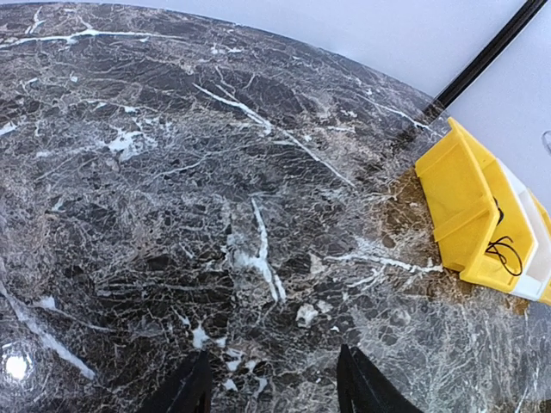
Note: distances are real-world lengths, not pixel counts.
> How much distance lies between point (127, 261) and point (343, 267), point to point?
14.2 cm
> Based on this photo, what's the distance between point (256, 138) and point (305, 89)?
12.7 cm
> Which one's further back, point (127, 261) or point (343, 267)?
point (343, 267)
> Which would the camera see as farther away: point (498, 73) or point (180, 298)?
point (498, 73)
